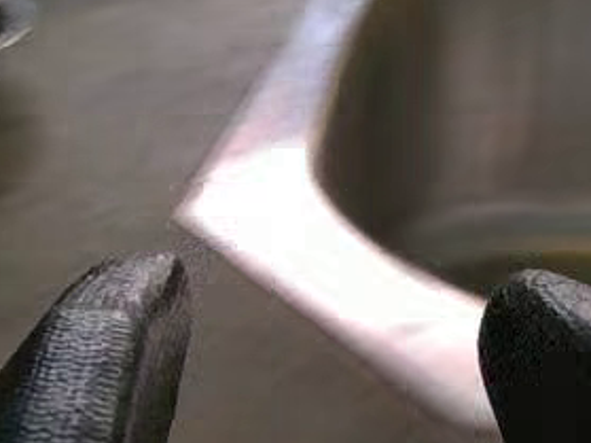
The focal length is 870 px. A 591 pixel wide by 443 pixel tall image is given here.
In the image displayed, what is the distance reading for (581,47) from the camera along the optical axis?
22.89 inches

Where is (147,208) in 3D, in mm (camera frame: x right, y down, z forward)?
(-41, -4, 240)

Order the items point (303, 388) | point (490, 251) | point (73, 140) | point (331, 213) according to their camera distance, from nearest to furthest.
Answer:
1. point (303, 388)
2. point (331, 213)
3. point (73, 140)
4. point (490, 251)

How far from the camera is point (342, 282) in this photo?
0.665ft

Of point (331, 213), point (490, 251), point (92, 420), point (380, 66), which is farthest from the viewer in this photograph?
point (490, 251)

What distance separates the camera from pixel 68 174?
262mm

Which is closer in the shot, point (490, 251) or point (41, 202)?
point (41, 202)

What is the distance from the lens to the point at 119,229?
0.228 metres

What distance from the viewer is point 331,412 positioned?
162 mm

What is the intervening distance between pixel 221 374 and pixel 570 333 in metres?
0.101

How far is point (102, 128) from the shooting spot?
0.296 meters

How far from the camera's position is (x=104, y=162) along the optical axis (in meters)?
0.270

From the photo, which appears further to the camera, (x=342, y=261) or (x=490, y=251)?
(x=490, y=251)

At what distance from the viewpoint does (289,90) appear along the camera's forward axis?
1.075 ft

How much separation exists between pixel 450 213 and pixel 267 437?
0.435 meters

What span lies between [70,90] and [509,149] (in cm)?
34.9

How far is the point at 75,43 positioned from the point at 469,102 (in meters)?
0.277

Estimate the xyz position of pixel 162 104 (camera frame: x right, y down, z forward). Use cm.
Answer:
(-4.9, -4.3, 31.6)

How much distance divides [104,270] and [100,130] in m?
0.210

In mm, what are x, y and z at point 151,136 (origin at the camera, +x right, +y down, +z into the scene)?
(-48, -28, 288)

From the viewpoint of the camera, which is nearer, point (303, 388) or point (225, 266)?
point (303, 388)

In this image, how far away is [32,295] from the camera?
0.201 meters

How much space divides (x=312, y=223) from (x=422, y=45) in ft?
1.055
